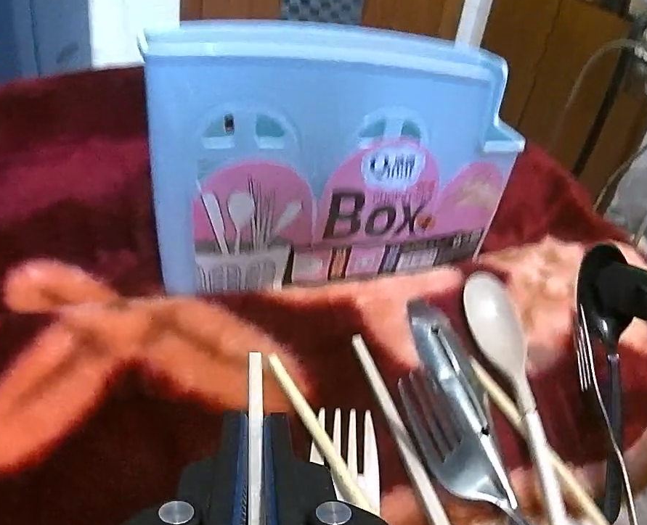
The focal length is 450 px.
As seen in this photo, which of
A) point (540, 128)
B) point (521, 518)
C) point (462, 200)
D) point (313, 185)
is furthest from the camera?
point (540, 128)

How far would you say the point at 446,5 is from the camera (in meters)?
1.232

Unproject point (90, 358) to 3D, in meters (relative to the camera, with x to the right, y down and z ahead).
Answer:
(-0.092, 0.037, 0.157)

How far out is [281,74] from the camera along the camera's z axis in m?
0.151

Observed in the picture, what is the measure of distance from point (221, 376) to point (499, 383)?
0.401ft

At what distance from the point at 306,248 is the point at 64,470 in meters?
0.137

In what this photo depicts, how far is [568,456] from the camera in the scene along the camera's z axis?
0.164 m

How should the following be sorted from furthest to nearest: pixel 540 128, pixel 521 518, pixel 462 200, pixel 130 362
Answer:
1. pixel 540 128
2. pixel 462 200
3. pixel 130 362
4. pixel 521 518

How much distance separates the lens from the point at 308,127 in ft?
0.547

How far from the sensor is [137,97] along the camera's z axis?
0.342 m

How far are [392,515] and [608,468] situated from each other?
9.3 centimetres

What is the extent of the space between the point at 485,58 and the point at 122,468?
275mm

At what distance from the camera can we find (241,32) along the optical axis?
191 millimetres

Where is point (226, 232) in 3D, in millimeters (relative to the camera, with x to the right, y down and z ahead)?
(-40, -13, 184)

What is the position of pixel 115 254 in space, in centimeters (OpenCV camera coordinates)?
(-11.2, -0.6, 22.5)

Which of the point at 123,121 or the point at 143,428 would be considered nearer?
the point at 143,428

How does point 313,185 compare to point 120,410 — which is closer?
point 120,410

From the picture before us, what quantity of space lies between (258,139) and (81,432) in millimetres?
127

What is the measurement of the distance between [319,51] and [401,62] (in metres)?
0.034

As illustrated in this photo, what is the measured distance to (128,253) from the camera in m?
0.228

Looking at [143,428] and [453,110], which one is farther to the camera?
[453,110]

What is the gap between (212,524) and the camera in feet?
0.227

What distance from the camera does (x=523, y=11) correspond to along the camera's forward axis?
96.4cm
